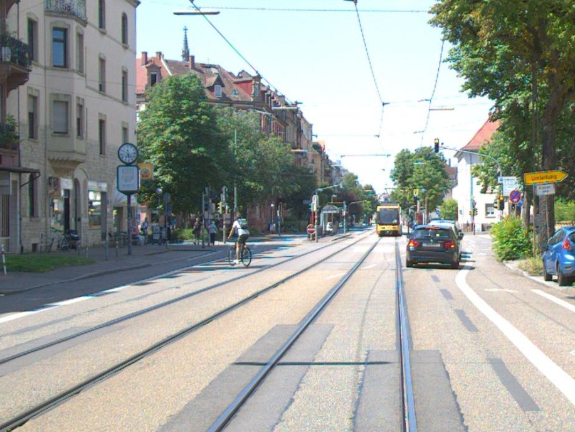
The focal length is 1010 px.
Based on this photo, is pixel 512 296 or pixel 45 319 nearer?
pixel 45 319

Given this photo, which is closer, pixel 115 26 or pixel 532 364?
pixel 532 364

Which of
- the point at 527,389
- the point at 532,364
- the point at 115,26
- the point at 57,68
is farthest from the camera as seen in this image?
the point at 115,26

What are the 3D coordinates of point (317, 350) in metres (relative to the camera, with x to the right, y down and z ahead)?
(0.36, 1.52, 12.06)

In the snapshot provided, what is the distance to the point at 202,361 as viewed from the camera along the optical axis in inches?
444

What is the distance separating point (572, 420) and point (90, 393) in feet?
14.3

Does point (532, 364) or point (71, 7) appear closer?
point (532, 364)

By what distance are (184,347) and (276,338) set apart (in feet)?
4.61

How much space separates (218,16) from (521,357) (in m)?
28.6

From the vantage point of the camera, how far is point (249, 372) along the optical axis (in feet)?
33.9

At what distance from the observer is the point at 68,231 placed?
2145 inches

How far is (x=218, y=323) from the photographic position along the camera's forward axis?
15.6 meters

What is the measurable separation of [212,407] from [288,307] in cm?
1001

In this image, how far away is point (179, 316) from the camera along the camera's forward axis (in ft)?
55.5

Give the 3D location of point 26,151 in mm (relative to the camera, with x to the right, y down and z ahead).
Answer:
(-11912, -2816, 48567)

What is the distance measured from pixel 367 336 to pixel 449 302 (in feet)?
19.2

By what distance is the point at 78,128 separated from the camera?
172 ft

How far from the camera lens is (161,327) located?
15.3 meters

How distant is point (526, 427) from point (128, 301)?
1495cm

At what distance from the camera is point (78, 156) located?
52486 millimetres

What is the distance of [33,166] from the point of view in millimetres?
49472

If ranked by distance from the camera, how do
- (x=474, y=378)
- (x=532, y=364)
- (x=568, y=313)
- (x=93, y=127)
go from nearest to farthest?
(x=474, y=378) → (x=532, y=364) → (x=568, y=313) → (x=93, y=127)

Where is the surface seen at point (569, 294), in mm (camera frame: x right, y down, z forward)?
(6229, 1660, 21943)
